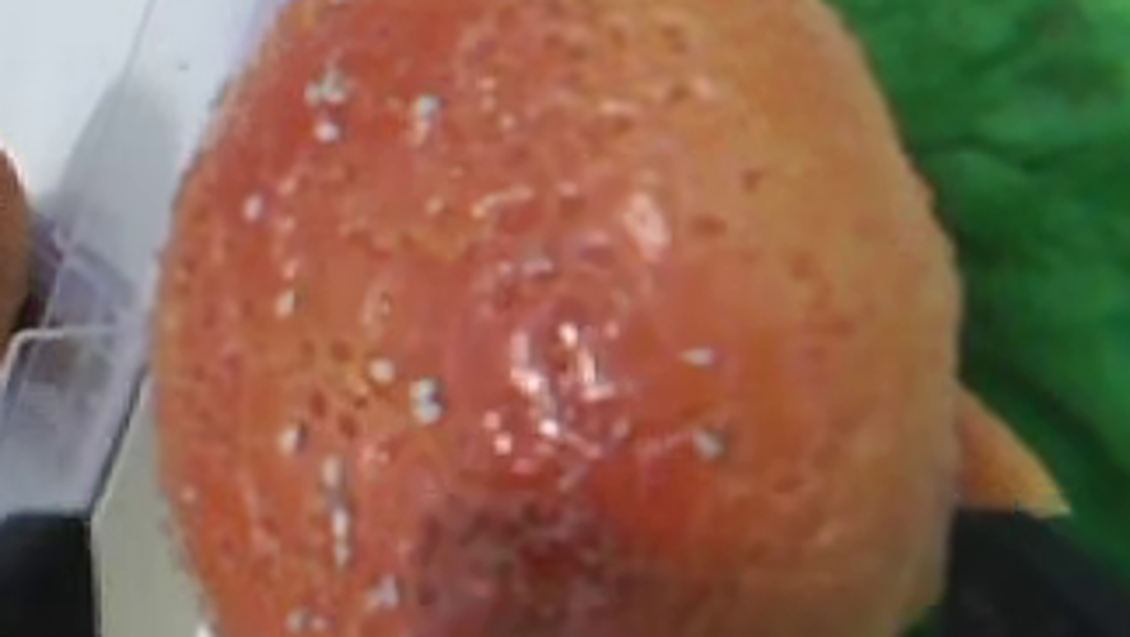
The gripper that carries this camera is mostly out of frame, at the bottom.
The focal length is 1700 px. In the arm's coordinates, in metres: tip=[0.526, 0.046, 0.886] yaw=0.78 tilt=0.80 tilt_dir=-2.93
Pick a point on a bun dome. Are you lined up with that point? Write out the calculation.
Bun dome: at (547, 365)
Going straight down, the gripper lands at: (532, 618)
Gap right in the image: about 0.002 m
Gap up in the image: about 0.019 m
Image right, in the arm's axes = (cos(yaw), sin(yaw)) = (cos(0.78), sin(0.78)) = (0.711, 0.703)
Image up, in the arm's axes = (-sin(yaw), cos(yaw)) = (-0.703, 0.711)
Move = gap right * image right + gap up * image up = 0.002 * (0.711, 0.703) + 0.019 * (-0.703, 0.711) = (-0.012, 0.015) m
New position = tip + move = (0.526, 0.046) + (-0.012, 0.015) = (0.514, 0.061) m
Length of the move = sqrt((-0.012)^2 + 0.015^2) = 0.019 m
Lined up (within 0.02 m)? 0.019 < 0.02, so yes
